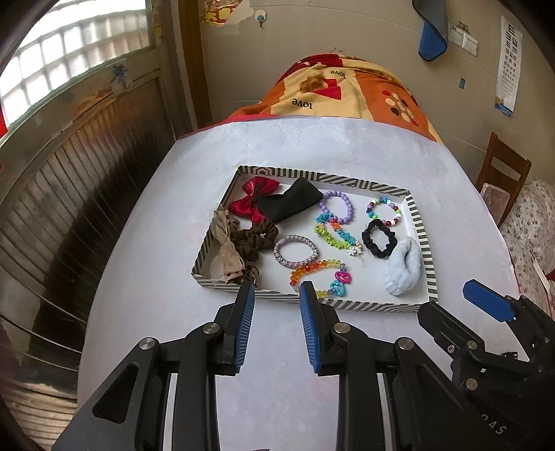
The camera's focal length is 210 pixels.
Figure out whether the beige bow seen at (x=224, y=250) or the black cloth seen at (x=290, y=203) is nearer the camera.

The closer one is the beige bow.

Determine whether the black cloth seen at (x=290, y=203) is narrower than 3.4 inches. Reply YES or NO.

YES

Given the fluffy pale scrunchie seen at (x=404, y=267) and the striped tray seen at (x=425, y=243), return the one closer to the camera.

Pretty sure it's the fluffy pale scrunchie.

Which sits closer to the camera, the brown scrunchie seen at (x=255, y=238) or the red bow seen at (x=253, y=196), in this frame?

Pretty sure it's the brown scrunchie.

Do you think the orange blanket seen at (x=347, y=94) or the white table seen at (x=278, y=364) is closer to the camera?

The white table is the nearer one.

